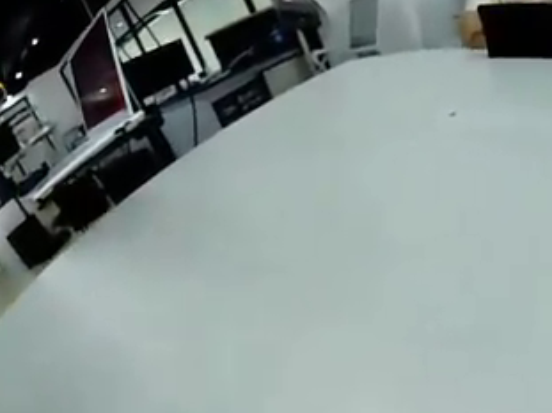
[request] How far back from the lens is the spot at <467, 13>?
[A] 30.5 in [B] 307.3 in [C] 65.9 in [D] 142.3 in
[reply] [A] 30.5 in
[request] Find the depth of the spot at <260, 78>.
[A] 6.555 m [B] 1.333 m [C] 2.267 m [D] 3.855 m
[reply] [C] 2.267 m
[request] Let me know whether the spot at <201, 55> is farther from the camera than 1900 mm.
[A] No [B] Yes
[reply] [B] Yes
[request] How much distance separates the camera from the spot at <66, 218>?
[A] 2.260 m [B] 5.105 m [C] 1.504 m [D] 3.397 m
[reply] [D] 3.397 m
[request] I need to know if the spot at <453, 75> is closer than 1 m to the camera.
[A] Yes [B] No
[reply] [A] Yes
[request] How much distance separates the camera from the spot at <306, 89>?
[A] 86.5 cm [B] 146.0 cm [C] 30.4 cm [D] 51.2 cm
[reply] [A] 86.5 cm
